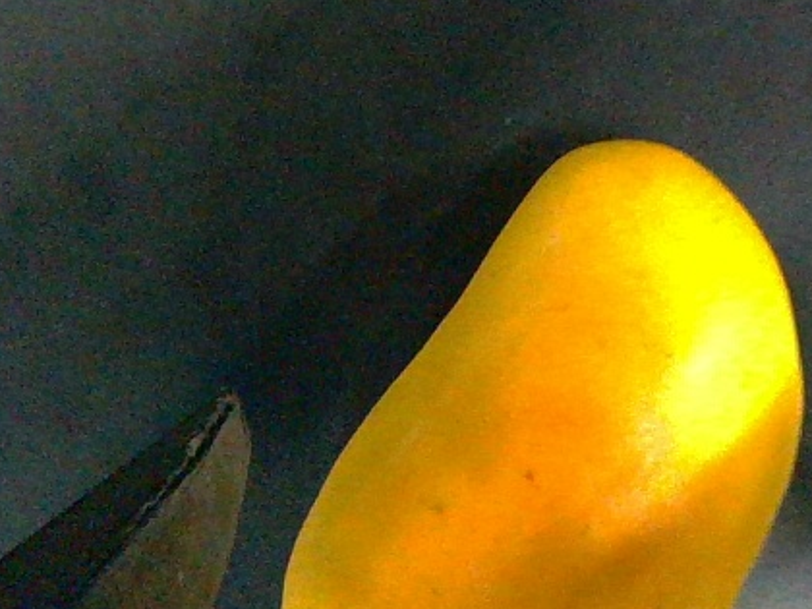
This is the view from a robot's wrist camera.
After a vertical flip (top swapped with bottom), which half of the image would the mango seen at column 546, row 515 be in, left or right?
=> Right.
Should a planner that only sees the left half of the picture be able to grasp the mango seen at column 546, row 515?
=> No.
